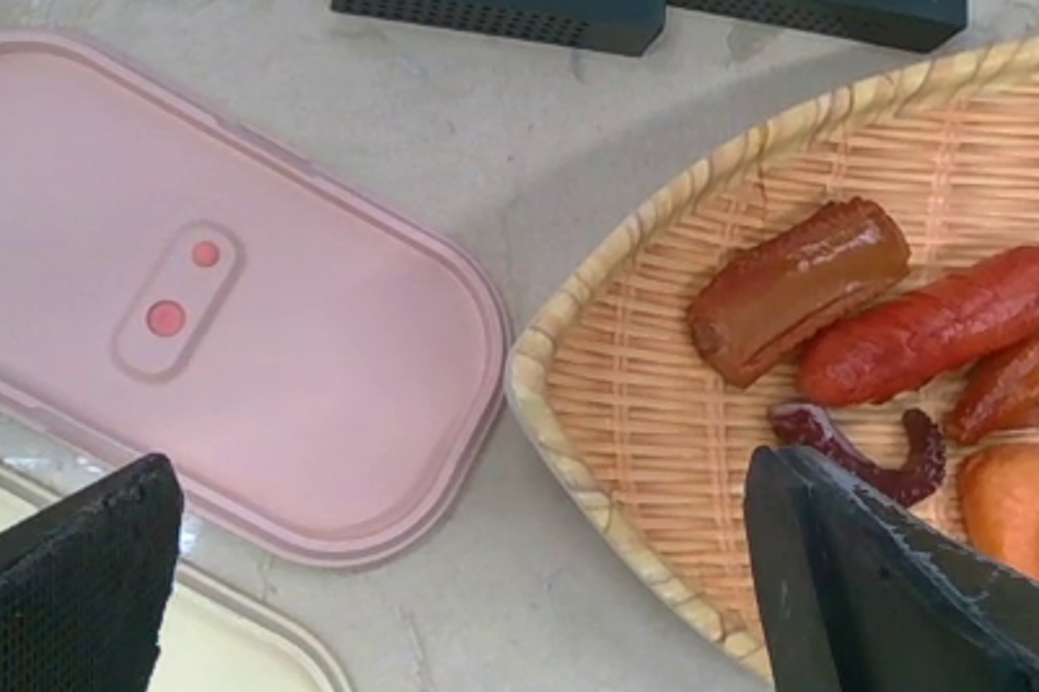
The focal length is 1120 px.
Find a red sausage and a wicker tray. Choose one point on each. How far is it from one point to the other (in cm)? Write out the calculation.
Red sausage: at (1001, 299), depth ≈ 33.8 cm
Wicker tray: at (970, 141), depth ≈ 35.6 cm
Difference across the image ≈ 5.0 cm
Depth difference = 35.6 - 33.8 = 1.8 cm
Total distance = √(difference across the image² + depth difference²) = √(5.0² + 1.8²) = 5.3 cm
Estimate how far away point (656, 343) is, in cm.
31.6
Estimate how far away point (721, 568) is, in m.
0.312
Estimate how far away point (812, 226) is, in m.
0.330
